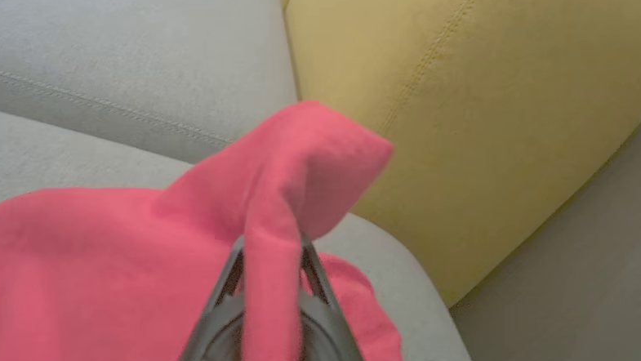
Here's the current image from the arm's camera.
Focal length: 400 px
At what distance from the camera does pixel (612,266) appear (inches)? I'd estimate 20.3 inches.
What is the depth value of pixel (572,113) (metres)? It's roughly 0.476 metres from the lens.
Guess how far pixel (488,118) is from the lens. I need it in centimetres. Roughly 47.0 centimetres.
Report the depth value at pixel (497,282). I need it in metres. 0.645 metres or so.
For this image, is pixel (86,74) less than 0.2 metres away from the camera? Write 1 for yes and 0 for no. 0
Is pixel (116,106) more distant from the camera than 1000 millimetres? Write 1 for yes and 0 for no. 0
